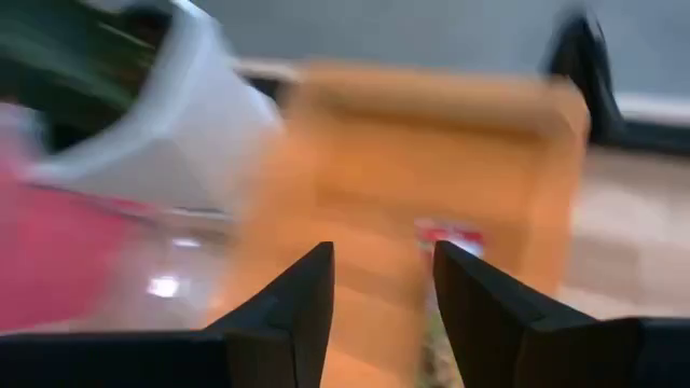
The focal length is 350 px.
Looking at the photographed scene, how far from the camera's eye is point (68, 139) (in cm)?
20.1

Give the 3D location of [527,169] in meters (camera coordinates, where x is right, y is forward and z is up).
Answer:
(0.132, 0.256, 0.019)

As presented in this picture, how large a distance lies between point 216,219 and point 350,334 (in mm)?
163

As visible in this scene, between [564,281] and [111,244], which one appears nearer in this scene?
[564,281]

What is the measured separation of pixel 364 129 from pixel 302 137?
0.188 ft

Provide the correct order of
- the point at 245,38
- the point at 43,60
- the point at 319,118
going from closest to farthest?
1. the point at 43,60
2. the point at 319,118
3. the point at 245,38

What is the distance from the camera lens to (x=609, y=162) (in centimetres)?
23.5

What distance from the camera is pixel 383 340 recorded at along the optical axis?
0.814ft

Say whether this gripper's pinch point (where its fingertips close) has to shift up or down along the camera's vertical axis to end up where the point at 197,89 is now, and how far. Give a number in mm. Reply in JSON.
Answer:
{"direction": "up", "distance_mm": 78}

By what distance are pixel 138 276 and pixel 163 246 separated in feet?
0.121

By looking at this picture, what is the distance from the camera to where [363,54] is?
0.336 m

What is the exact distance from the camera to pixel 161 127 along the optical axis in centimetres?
18.6

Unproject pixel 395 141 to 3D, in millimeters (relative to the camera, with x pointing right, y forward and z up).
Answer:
(38, 289, 45)

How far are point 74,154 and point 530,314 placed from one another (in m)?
0.240

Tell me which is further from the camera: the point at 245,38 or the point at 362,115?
the point at 245,38

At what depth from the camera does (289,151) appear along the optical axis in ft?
0.851

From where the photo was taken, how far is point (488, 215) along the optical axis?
25.3 cm

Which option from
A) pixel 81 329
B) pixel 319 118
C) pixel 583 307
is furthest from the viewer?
pixel 81 329

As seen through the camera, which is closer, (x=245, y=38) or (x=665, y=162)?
(x=665, y=162)

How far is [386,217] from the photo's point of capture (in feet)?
0.898

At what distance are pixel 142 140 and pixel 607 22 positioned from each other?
329 mm

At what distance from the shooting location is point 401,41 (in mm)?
326

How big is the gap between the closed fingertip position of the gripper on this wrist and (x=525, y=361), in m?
0.055

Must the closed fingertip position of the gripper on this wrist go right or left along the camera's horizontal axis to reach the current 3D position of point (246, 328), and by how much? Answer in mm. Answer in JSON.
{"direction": "left", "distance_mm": 27}

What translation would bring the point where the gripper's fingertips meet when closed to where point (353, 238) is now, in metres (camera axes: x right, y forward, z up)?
(-0.007, 0.168, -0.016)

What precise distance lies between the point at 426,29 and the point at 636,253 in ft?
0.798

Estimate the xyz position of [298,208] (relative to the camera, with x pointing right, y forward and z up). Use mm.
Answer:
(-43, 296, -11)
